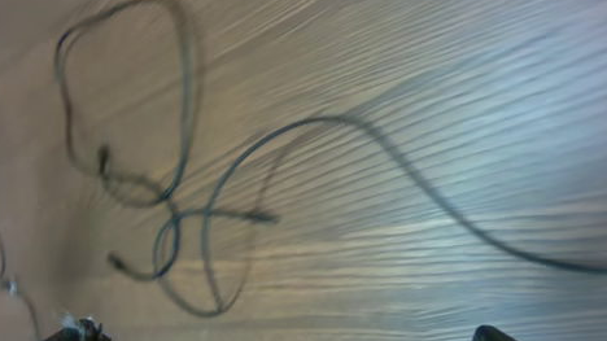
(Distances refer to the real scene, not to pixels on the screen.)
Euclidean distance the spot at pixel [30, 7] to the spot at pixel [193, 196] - 0.366 m
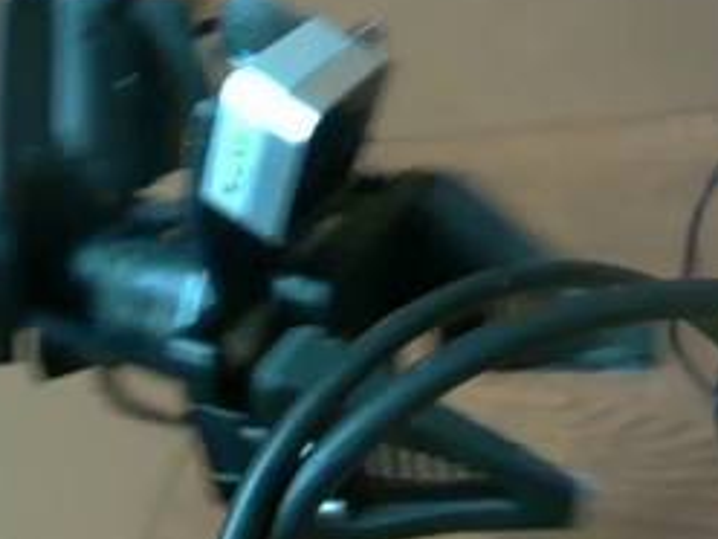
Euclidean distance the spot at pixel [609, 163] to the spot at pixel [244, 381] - 0.643 m
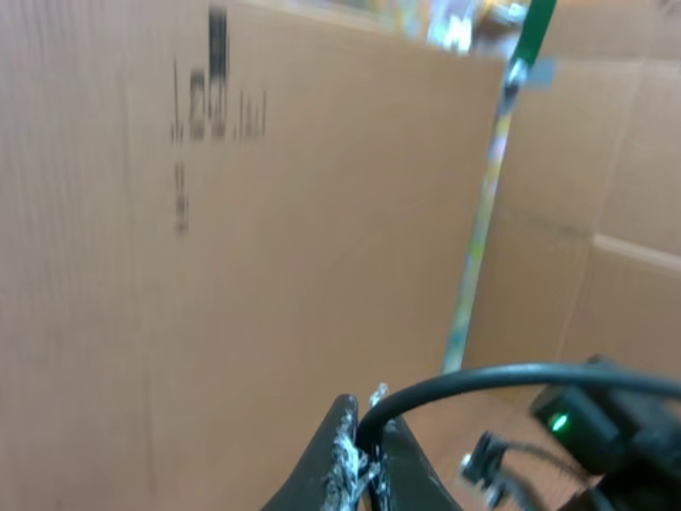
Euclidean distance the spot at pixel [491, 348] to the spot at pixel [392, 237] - 0.462 m
